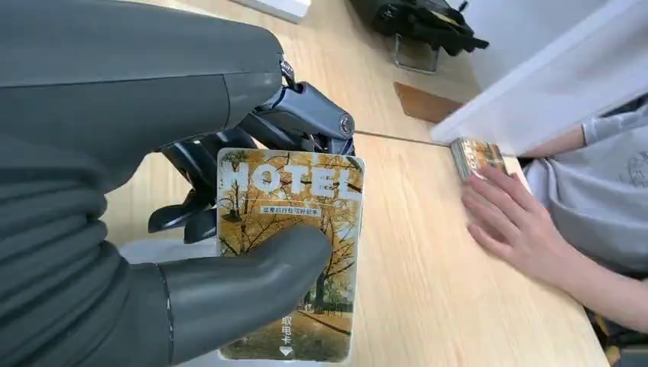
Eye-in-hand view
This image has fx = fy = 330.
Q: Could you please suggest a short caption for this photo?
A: Robot hand holding a hotel card
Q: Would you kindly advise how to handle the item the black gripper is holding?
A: Grip it gently and flat so that it doesn't bend or get scratched.
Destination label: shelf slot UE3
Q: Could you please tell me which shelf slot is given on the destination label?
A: UE3
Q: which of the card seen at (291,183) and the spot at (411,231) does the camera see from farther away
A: the spot at (411,231)
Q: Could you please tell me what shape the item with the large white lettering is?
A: Rectangular with rounded corners
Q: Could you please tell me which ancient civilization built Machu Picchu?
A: Machu Picchu was built by the Inca civilization.
